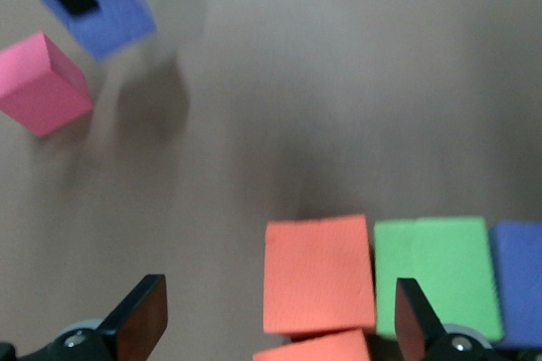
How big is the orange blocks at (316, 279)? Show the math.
True size ~ 6.0 cm
Edges: (312, 221), (320, 333)
Size in the image = sqrt((320 - 312)**2 + (333 - 221)**2) = 112 px
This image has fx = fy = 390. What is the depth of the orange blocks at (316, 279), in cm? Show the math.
Depth = focal length * true size / size in the image = 390 * 6.0 / 112 = 20.9 cm
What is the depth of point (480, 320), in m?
0.19
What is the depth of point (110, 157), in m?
0.36
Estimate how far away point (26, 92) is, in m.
0.34
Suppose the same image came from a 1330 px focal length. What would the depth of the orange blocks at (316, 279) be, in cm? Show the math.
Depth = focal length * true size / size in the image = 1330 * 6.0 / 112 = 71.2 cm
